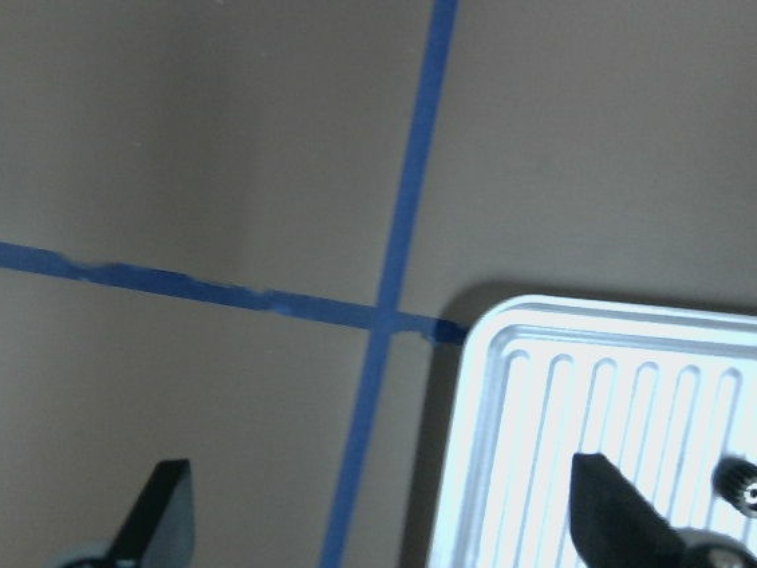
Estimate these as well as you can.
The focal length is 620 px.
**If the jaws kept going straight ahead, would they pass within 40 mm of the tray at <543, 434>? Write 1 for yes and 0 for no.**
0

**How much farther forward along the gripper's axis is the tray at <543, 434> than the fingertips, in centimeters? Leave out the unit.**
11.4

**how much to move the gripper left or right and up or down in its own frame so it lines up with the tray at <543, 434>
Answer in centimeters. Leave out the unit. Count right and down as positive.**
8.2, 3.9

